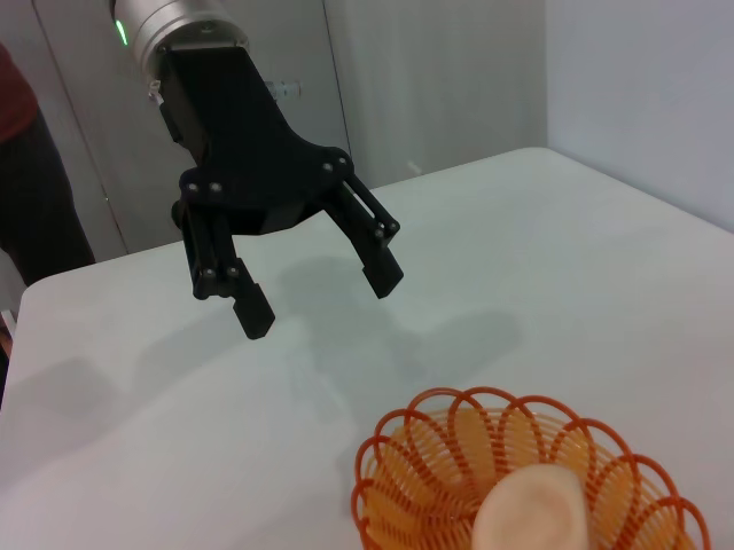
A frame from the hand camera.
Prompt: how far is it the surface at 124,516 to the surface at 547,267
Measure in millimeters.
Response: My estimate is 390 millimeters.

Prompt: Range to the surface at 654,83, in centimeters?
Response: It's 65.6 centimeters away.

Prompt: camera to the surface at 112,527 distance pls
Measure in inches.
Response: 16.2 inches or so.

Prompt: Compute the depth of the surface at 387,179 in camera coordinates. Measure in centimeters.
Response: Around 168.6 centimeters.

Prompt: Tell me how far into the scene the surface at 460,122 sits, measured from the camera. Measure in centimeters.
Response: About 118.7 centimeters from the camera.

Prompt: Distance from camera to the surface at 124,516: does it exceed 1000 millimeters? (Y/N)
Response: N

